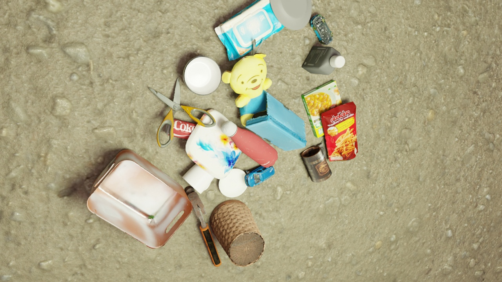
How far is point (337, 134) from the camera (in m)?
1.265
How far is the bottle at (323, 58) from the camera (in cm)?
115.3
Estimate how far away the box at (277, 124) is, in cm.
118.5
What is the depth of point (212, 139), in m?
1.134
